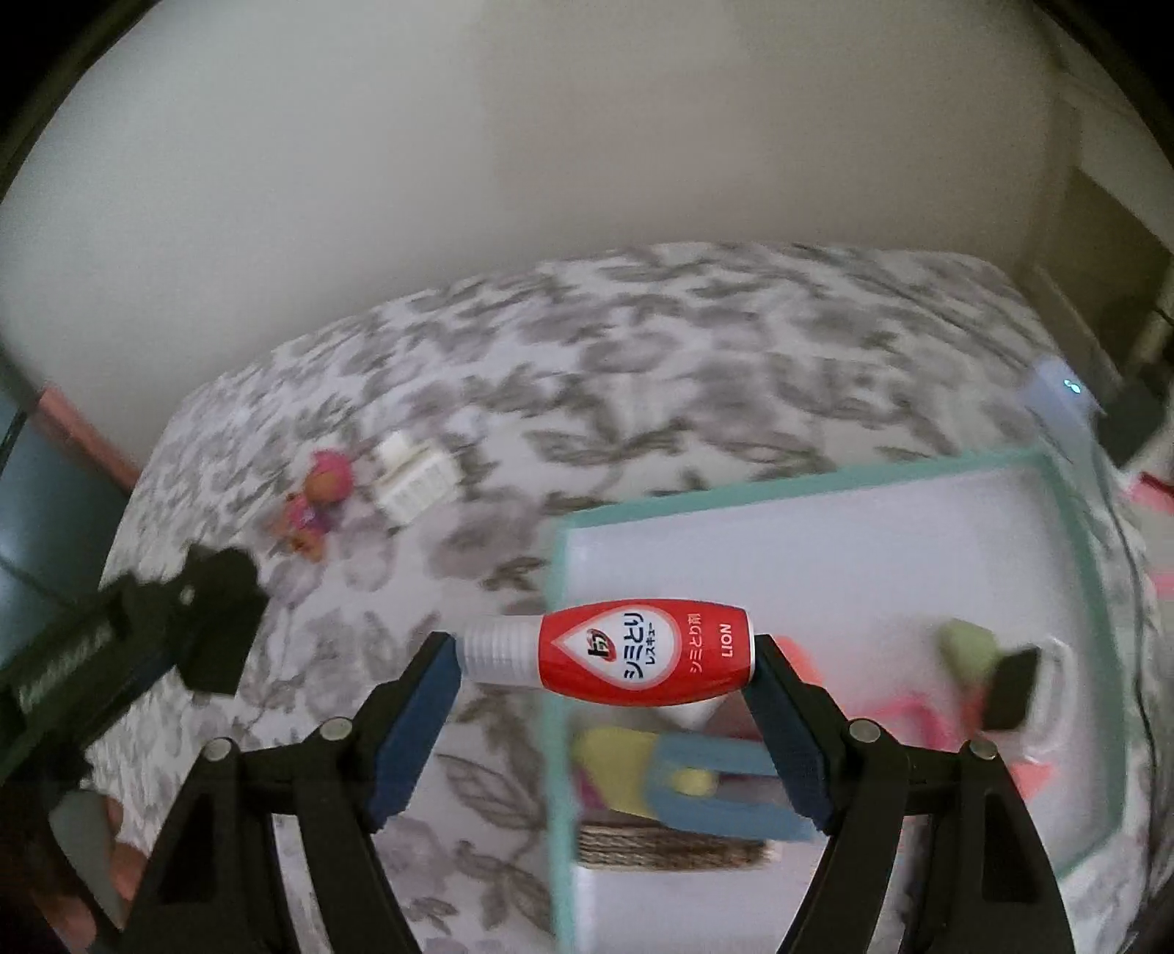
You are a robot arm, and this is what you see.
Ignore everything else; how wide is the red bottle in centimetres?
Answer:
2.6 cm
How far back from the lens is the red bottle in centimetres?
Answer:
10.5 cm
